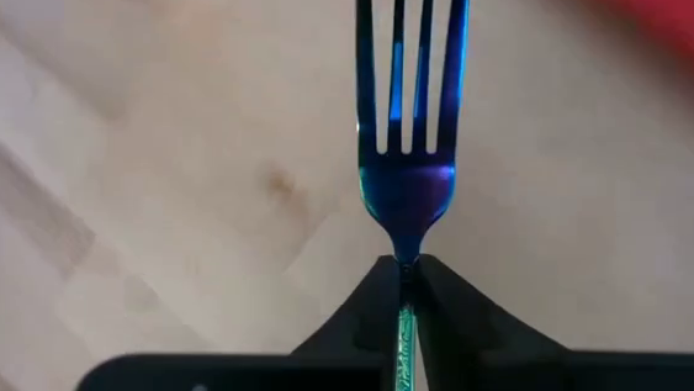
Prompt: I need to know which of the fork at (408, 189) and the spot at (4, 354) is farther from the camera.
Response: Looks like the spot at (4, 354).

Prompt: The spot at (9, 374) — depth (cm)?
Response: The spot at (9, 374) sits about 20.1 cm away.

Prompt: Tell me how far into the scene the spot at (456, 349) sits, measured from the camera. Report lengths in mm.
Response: That's 63 mm.

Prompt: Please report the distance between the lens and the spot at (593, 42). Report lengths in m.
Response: I'd estimate 0.120 m.

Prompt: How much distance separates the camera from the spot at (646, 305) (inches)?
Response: Roughly 4.7 in.

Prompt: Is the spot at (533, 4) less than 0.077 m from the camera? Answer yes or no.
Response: no

